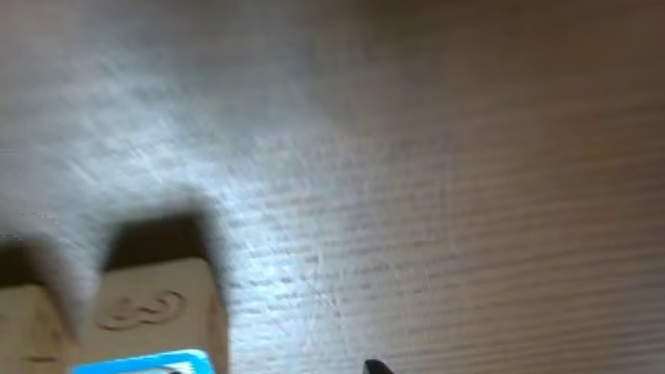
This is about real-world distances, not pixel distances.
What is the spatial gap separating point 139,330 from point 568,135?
0.351ft

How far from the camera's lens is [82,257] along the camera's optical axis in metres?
0.124

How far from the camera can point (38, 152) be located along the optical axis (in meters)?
0.108

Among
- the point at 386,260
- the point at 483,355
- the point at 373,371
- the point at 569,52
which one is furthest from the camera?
the point at 483,355

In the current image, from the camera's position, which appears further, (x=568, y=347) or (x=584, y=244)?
(x=568, y=347)

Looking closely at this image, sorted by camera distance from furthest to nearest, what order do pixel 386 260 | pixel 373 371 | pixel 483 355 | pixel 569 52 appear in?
pixel 483 355, pixel 386 260, pixel 569 52, pixel 373 371

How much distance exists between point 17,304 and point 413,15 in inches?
4.47

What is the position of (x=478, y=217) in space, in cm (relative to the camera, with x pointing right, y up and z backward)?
(3.6, -0.8, -13.8)

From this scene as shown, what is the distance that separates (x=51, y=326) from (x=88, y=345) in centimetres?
2.8

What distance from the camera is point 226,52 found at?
105 millimetres

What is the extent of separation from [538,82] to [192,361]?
0.095 meters

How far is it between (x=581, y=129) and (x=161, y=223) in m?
0.100

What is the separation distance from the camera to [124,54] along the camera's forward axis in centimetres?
10.1

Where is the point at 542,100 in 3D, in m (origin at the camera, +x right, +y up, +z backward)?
(0.045, 0.019, -0.123)

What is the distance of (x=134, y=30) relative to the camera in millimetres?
99

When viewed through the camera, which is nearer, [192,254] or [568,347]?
[192,254]

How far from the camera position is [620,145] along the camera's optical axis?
0.437 feet

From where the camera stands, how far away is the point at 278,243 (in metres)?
0.132

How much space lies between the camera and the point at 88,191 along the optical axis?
0.115m

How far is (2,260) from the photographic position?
0.397 ft

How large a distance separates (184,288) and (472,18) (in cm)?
8.5

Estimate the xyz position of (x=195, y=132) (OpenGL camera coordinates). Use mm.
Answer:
(-30, 12, -113)

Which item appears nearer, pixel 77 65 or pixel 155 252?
pixel 77 65
